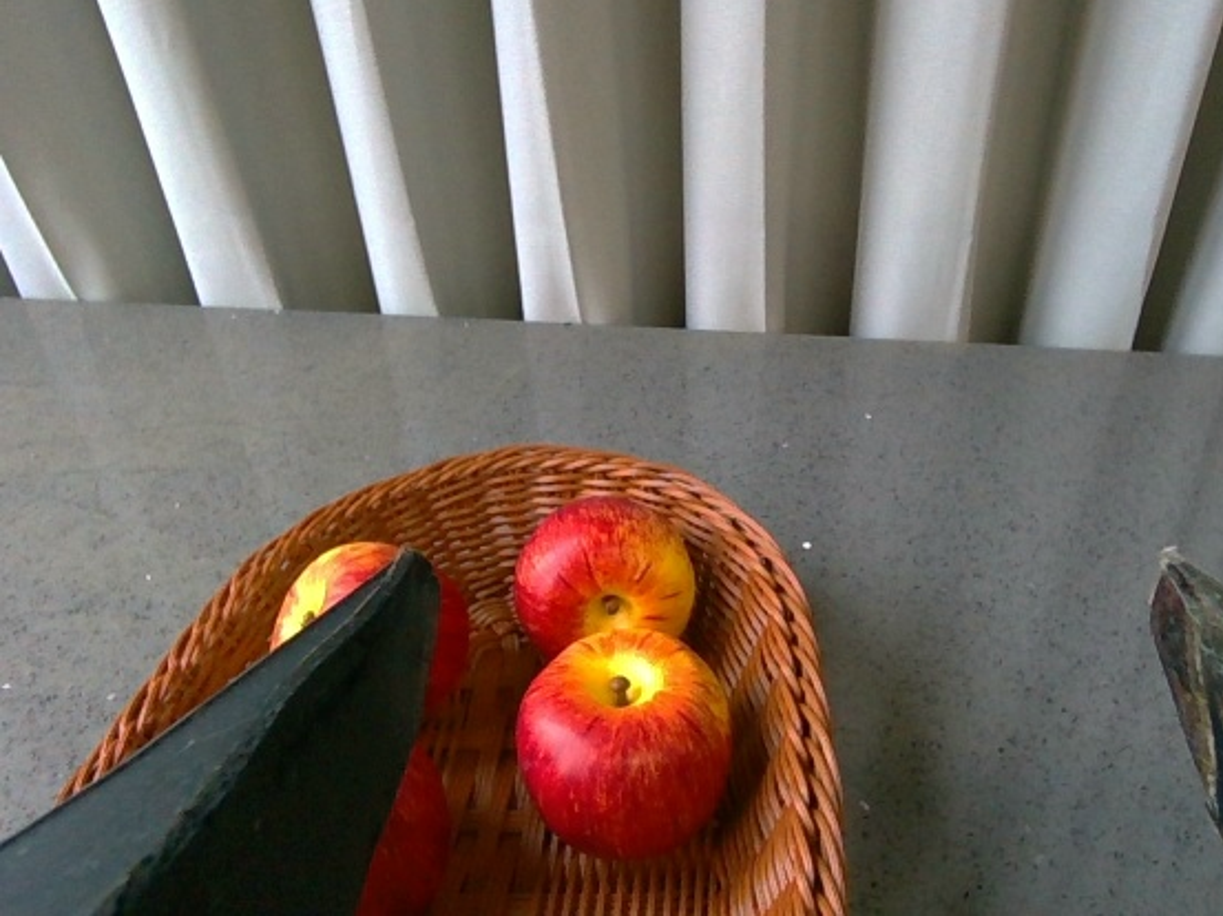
To fit around the apple at (622, 722), the fingers should spread 7 centimetres.
